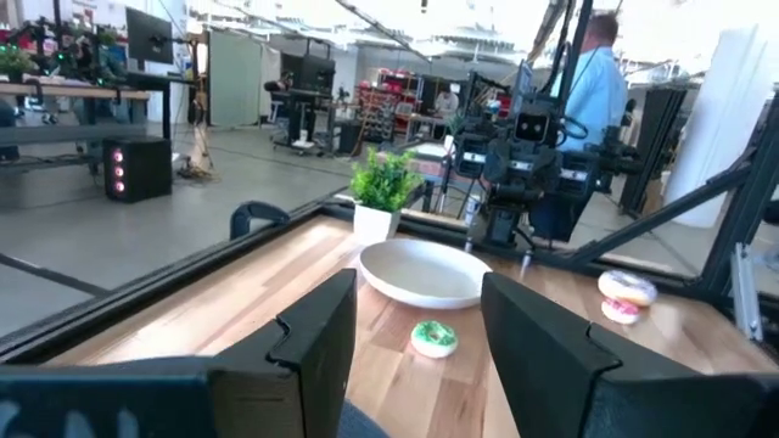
[request] How should the TCP move, along its own three axes, to reach the green-white iced donut (cm)? Number only. Positive means left and up and forward.
[reply] (-3.4, -20.6, 26.0)
